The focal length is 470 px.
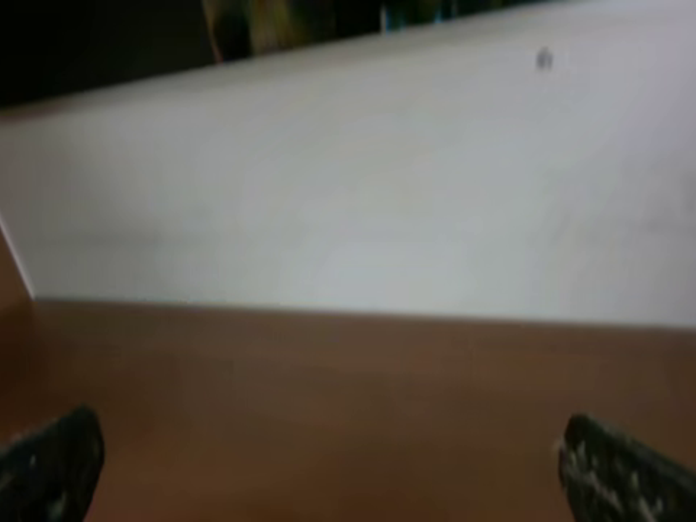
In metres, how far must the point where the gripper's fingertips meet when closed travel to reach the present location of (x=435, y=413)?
0.441

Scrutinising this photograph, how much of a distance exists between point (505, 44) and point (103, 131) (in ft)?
2.121

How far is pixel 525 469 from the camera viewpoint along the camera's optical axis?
1.388 feet

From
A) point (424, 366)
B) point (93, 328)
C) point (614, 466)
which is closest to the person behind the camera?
point (614, 466)

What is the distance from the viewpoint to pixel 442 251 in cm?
66.3

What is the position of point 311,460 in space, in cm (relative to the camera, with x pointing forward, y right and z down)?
(46.4, -3.7, 19.7)

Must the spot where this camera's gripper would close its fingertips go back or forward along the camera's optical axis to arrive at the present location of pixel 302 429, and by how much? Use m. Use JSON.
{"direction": "forward", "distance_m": 0.414}

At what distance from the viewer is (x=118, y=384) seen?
2.095 feet

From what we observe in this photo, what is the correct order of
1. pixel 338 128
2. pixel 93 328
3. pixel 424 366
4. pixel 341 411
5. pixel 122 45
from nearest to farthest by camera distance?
pixel 341 411, pixel 424 366, pixel 338 128, pixel 122 45, pixel 93 328

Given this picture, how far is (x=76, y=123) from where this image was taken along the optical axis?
2.630ft

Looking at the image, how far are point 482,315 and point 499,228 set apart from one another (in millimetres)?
132

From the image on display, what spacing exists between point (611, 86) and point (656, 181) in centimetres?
12.2

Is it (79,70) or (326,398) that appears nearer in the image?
(326,398)

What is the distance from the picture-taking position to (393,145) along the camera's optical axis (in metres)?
0.631

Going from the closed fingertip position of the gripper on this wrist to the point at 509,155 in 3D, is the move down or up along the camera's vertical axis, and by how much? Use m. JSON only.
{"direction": "up", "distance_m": 0.165}

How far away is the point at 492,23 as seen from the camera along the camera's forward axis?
54.3cm

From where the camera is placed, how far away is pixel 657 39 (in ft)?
1.629

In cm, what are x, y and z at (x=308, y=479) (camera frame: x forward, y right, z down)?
(44.2, -3.8, 20.6)

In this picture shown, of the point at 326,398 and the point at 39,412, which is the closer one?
the point at 326,398

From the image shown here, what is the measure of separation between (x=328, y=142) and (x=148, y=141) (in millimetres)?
320

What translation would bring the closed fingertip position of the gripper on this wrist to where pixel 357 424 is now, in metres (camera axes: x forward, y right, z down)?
(0.411, 0.013, 0.141)

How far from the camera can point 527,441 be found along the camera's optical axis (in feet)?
1.484

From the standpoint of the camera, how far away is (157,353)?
0.708m

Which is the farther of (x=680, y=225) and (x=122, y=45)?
(x=122, y=45)

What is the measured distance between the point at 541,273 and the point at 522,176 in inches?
5.23

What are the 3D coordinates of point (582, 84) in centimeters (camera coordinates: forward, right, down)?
(53.4, 26.3, -19.8)

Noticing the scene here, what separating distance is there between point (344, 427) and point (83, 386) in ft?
1.292
